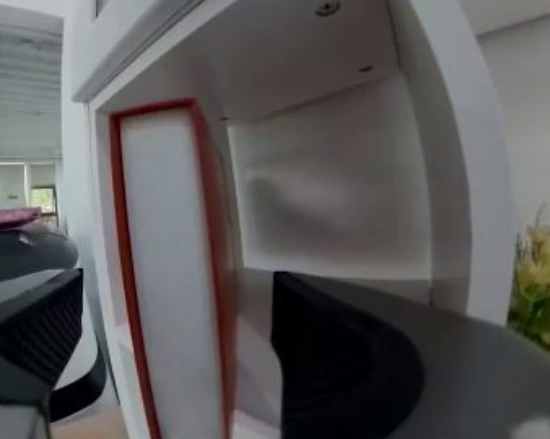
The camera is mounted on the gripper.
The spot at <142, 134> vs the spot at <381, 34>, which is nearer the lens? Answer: The spot at <142, 134>.
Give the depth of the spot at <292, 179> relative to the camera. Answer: 34.2 centimetres.
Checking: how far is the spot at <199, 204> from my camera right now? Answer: 9.0 centimetres.
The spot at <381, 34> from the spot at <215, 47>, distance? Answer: 13.1 centimetres.
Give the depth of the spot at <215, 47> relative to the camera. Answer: 14.1 centimetres.
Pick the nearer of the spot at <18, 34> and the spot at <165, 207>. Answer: The spot at <165, 207>.
